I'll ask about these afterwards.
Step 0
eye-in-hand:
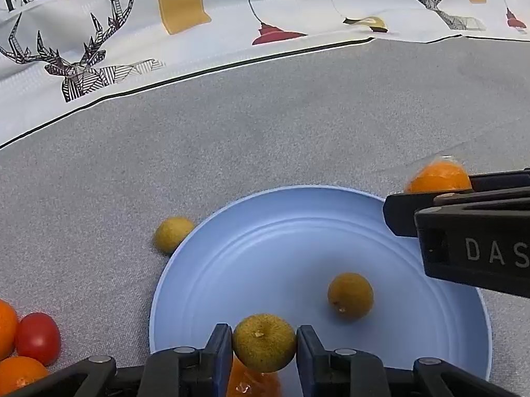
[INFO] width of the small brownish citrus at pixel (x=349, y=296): 3 centimetres
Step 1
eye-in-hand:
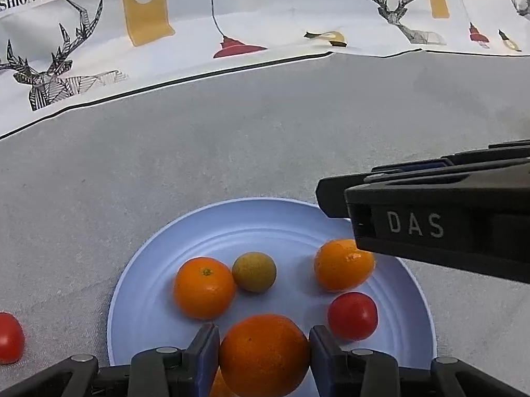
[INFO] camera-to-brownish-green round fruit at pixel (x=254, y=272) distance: 25 centimetres
